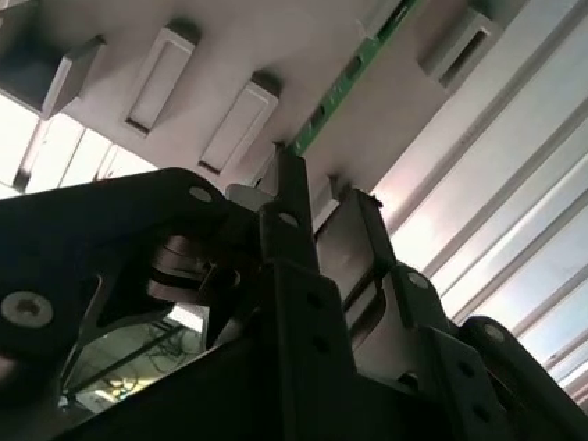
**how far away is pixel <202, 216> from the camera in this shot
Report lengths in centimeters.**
11.1 cm

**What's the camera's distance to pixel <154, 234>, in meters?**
0.100 m

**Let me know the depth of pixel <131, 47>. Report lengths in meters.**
0.273 m

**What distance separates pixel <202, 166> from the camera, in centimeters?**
29.3 cm

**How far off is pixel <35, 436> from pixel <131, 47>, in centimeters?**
24.0 cm

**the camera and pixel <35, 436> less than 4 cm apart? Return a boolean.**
false

